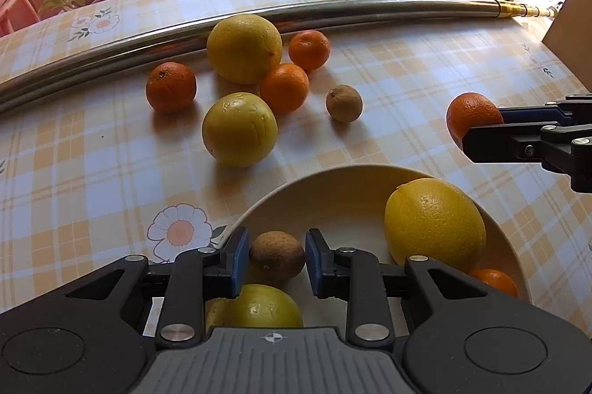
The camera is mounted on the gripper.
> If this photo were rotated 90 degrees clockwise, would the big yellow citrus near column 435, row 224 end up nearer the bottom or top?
bottom
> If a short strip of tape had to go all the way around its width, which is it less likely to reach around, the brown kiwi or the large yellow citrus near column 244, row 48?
the large yellow citrus
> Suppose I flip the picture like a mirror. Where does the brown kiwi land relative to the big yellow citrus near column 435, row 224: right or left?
right
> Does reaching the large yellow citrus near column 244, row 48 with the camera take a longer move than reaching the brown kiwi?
yes
